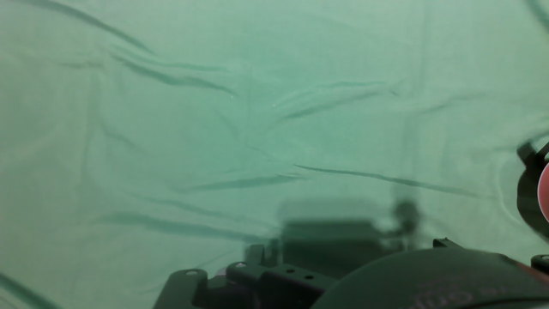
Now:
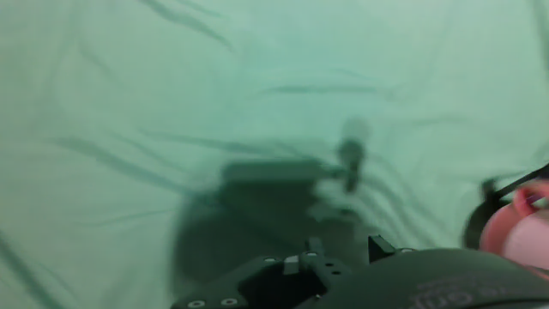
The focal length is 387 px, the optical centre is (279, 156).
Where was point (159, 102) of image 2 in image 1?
[183, 160]
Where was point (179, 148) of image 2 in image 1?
[212, 197]
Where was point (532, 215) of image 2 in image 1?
out of view
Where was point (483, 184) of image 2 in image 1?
[518, 150]
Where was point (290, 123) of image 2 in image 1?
[308, 144]
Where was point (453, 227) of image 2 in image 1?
[504, 200]
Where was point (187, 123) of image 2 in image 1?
[213, 172]
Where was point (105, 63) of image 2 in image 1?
[128, 139]
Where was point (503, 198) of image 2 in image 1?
[546, 157]
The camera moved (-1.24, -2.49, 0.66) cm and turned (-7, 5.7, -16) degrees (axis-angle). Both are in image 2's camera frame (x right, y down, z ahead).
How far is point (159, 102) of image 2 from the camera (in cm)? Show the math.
Match in image 1: (183, 160)
Lens distortion: small
Without the rotation = (183, 160) rotated by (7, -5.7, 16) degrees = (150, 79)
Disparity in y = 79 - 102 = -23 px
Pixels from centre = 79 - 156 = -77 px
Depth = (focal length · move down - pixels from centre · move ahead) / disparity = (387 · (-2.49) - (-77) · 0.66) / (-23) = (-963.63 - (-50.82)) / (-23) = -912.81 / (-23) = 39.7 cm
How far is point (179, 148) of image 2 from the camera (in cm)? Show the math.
Match in image 1: (212, 197)
Lens distortion: small
Without the rotation = (212, 197) rotated by (7, -5.7, 16) degrees = (170, 125)
Disparity in y = 125 - 148 = -23 px
Pixels from centre = 125 - 156 = -31 px
Depth = (focal length · move down - pixels from centre · move ahead) / disparity = (387 · (-2.49) - (-31) · 0.66) / (-23) = (-963.63 - (-20.46)) / (-23) = -943.17 / (-23) = 41.0 cm
